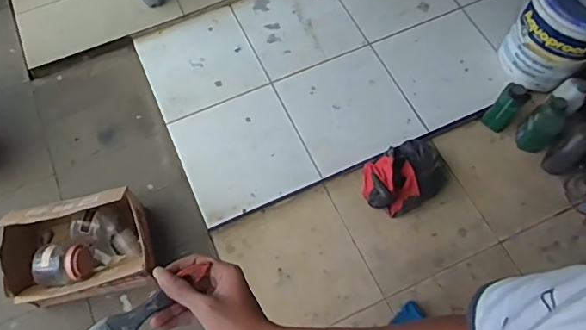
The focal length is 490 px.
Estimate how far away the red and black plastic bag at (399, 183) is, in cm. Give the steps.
Endpoints: (365, 200), (441, 155)
Actual span ≈ 28.0 cm
Span in the image = √((441 - 365)² + (200 - 155)²) = 88 px
Depth = focal length × actual span / span in the image = 490 × 28.0 / 88 = 155.9 cm
